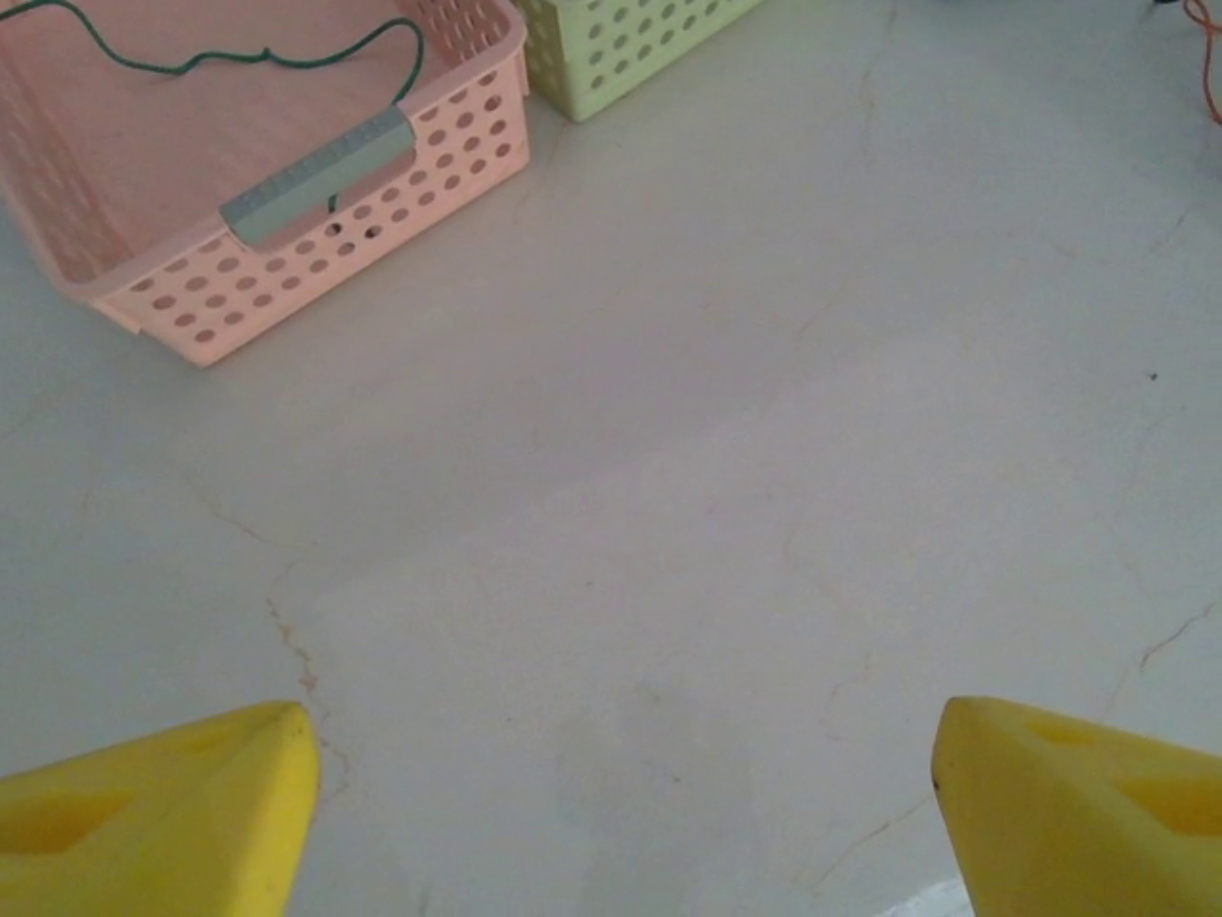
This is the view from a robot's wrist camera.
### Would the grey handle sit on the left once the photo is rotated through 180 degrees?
no

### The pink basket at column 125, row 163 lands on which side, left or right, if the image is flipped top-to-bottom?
left

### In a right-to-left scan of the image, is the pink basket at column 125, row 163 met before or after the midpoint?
after

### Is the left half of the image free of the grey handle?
no

